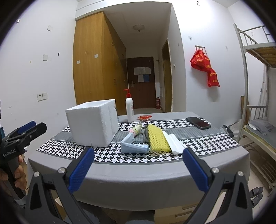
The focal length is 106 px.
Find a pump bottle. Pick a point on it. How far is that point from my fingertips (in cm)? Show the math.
Where the fingertips would meet: pixel (139, 146), depth ≈ 12.9 cm
Pump bottle: pixel (129, 108), depth ≈ 61.4 cm
Forward = object depth - fingertip depth = 61.4 - 12.9 = 48.5 cm
Right of the fingertips ≈ -4.9 cm
Down from the fingertips ≈ -9.1 cm
Distance = √(forward² + right² + down²) = √(48.5² + (-4.9)² + (-9.1)²) = 49.6 cm
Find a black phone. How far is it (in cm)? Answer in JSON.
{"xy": [198, 122], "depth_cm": 51.1}
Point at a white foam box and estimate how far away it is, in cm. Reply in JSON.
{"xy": [92, 125], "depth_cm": 36.1}
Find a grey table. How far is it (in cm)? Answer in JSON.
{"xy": [138, 177], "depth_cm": 24.1}
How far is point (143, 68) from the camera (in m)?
3.81
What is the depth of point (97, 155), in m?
0.34
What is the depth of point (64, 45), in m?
1.12
